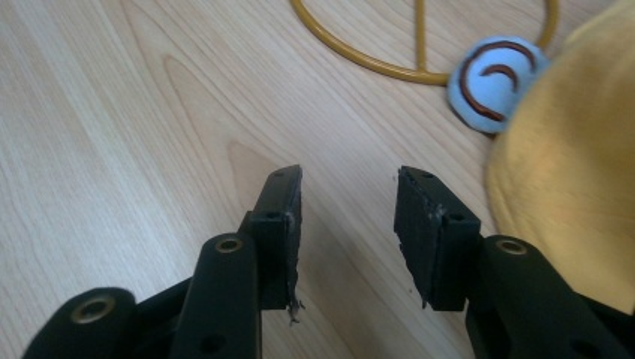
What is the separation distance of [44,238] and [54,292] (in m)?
0.021

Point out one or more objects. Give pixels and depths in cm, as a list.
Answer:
- dark curl [465,80]: 14.5 cm

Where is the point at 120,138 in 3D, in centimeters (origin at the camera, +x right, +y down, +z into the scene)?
(-8.4, -1.7, 13.8)

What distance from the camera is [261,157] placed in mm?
138

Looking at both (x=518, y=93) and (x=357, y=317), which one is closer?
(x=357, y=317)

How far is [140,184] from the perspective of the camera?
13.0 centimetres

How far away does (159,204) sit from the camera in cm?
12.7

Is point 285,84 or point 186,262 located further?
point 285,84

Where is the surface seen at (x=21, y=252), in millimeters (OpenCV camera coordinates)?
(-107, 26, 117)

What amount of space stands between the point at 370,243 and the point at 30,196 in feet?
0.436

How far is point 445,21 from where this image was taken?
0.180 m

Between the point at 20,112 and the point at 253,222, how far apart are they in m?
0.137

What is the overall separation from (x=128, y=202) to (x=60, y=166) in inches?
1.31

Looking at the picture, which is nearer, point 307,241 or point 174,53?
point 307,241

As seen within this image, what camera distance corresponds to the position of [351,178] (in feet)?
0.450

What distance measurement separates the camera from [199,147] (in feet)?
0.454

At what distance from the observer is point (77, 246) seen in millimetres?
119

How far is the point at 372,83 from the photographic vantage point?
0.159 metres
